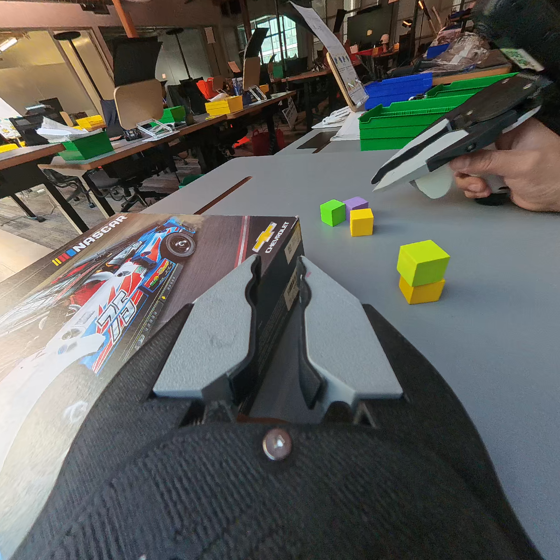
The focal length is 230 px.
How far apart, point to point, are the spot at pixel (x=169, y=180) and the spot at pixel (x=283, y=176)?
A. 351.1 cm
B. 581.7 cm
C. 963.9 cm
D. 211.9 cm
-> A. 351.1 cm
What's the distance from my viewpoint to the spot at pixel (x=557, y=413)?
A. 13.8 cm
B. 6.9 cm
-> A. 13.8 cm
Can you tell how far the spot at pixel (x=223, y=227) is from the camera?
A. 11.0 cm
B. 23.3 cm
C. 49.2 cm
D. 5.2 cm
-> B. 23.3 cm
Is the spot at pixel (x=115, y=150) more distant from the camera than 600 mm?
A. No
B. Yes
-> B. Yes
